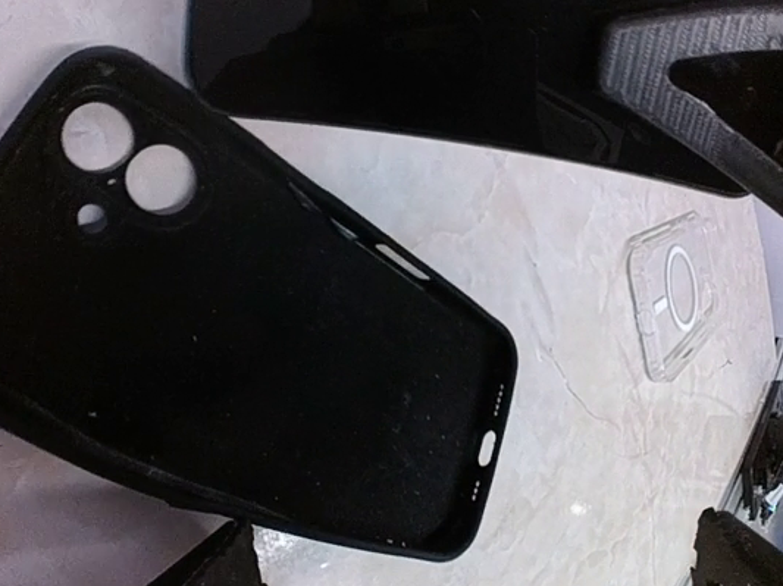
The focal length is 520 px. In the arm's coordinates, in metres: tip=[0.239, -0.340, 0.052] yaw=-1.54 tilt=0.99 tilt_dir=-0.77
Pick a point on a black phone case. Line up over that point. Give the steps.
Black phone case: pixel (244, 356)
Spot straight below the gripper: (347, 512)
Error right in the picture ≈ -0.028 m
Error up in the picture ≈ 0.040 m
Picture right, in the arm's axes = (cos(yaw), sin(yaw)) = (cos(-1.54), sin(-1.54)) = (0.031, -1.000)
Picture up, in the arm's axes = (-sin(yaw), cos(yaw)) = (1.000, 0.031)
Move = error right × picture right + error up × picture up = -0.028 × (0.031, -1.000) + 0.040 × (1.000, 0.031) = (0.039, 0.029) m
New position = tip + move = (0.239, -0.340) + (0.039, 0.029) = (0.278, -0.311) m
Length of the move = √(0.039² + 0.029²) = 0.049 m
Lined up before the move (within 0.02 m)? 0.049 ≥ 0.02, so no
